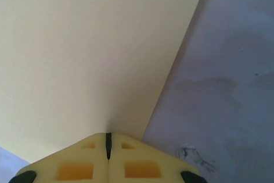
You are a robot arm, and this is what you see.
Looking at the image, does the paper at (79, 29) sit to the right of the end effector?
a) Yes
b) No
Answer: b
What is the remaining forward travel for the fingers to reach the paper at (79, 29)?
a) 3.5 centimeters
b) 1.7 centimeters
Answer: b
